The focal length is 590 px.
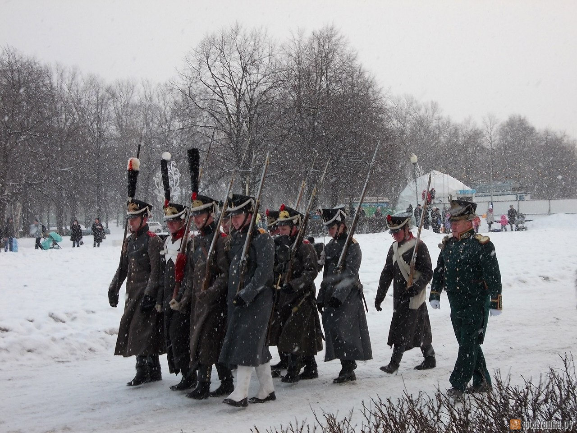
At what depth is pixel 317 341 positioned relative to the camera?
6684 millimetres

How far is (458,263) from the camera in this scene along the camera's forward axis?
574 centimetres

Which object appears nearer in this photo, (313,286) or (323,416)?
(323,416)

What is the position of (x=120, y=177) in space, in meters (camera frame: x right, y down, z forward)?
(-14.38, -3.29, 50.34)

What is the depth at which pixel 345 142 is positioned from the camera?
3123cm

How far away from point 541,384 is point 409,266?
314 centimetres

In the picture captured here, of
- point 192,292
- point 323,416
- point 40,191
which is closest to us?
point 323,416

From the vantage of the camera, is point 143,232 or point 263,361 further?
point 143,232

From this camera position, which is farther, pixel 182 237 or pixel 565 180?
pixel 565 180

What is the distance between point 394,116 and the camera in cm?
5397

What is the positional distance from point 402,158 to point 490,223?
45.3ft

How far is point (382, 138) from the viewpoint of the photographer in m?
31.6

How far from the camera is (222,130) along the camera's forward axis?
29203mm

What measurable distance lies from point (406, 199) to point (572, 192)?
4747 cm

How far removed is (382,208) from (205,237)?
2814cm

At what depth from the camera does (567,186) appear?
7625cm

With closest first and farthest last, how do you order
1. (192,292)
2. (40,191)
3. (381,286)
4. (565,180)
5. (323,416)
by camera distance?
(323,416) → (192,292) → (381,286) → (40,191) → (565,180)

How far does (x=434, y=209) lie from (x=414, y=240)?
85.2ft

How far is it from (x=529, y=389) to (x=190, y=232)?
4.34 meters

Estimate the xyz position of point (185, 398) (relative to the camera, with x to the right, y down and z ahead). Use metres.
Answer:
(-1.04, 1.84, 5.93)

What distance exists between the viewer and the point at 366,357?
6.56m

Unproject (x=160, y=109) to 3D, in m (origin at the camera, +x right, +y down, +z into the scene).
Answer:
(-11.64, -9.72, 53.50)

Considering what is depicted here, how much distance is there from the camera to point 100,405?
5.75 metres
